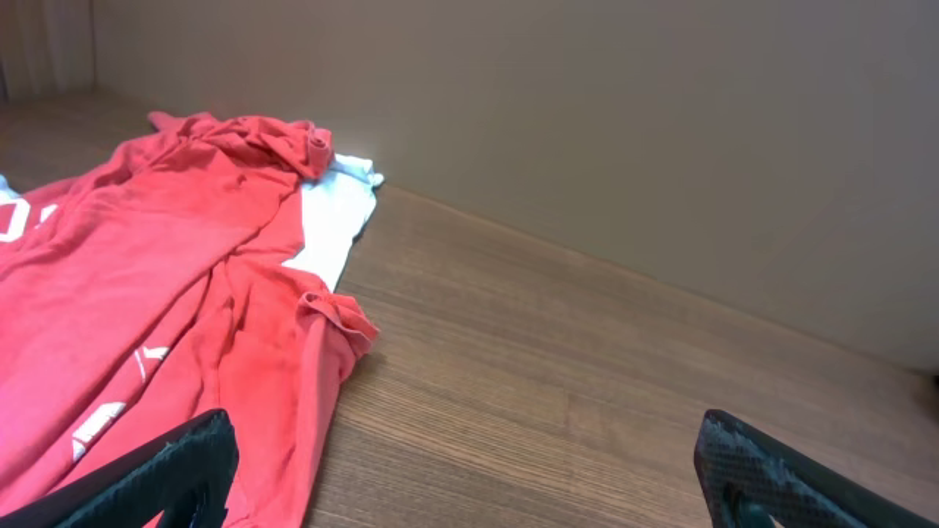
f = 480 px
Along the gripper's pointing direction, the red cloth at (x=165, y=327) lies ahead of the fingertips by 155 millimeters.
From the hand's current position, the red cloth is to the left.
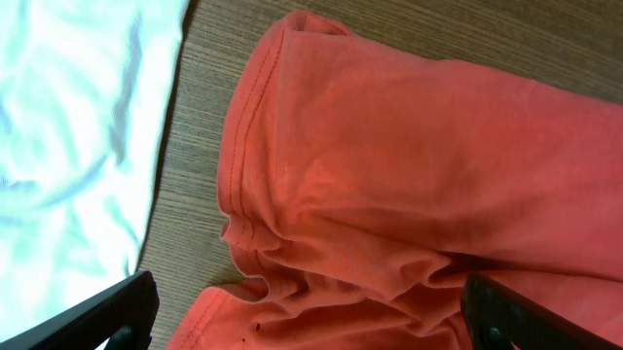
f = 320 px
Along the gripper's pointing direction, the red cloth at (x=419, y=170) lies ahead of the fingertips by 102 millimeters.
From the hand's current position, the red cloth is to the right.
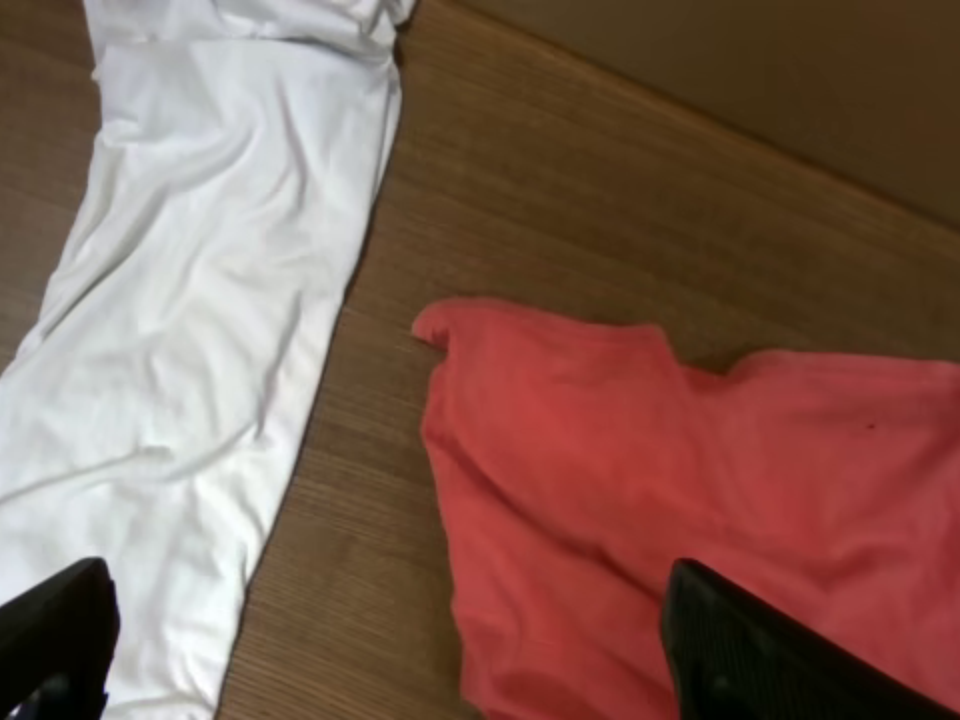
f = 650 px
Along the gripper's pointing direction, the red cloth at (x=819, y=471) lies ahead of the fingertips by 198 millimeters.
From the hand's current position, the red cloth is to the right.
